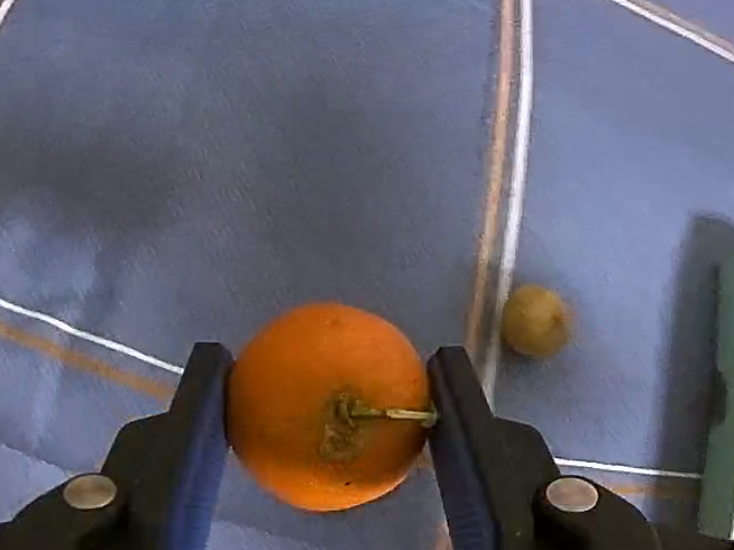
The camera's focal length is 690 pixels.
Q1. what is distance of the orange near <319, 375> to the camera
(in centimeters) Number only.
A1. 10.1

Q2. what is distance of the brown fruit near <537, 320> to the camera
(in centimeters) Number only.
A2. 21.4

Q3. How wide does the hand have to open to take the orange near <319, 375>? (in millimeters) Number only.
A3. 32

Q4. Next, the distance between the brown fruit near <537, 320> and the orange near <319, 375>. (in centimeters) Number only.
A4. 13.5

